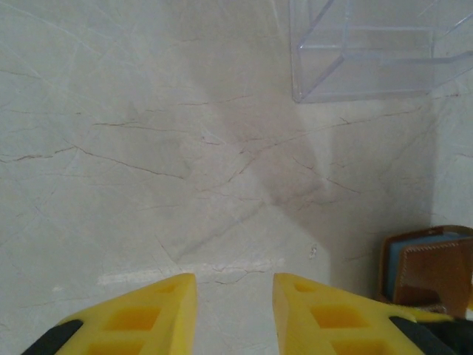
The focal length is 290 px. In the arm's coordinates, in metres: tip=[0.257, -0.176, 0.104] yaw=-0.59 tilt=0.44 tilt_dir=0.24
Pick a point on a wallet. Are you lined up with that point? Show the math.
Wallet: pixel (426, 265)
Where the gripper would land: (190, 219)
Error right in the picture ≈ 0.150 m
Error up in the picture ≈ -0.038 m
Picture right, in the arm's axes = (cos(yaw), sin(yaw)) = (cos(-0.59), sin(-0.59)) = (0.831, -0.556)
Picture up, in the arm's axes = (-sin(yaw), cos(yaw)) = (0.556, 0.831)
Move = error right × picture right + error up × picture up = 0.150 × (0.831, -0.556) + (-0.038) × (0.556, 0.831) = (0.104, -0.115) m
New position = tip + move = (0.257, -0.176) + (0.104, -0.115) = (0.361, -0.291) m
Distance to move = √(0.104² + (-0.115)²) = 0.155 m
Lined up (within 0.02 m)? 0.155 ≥ 0.02, so no
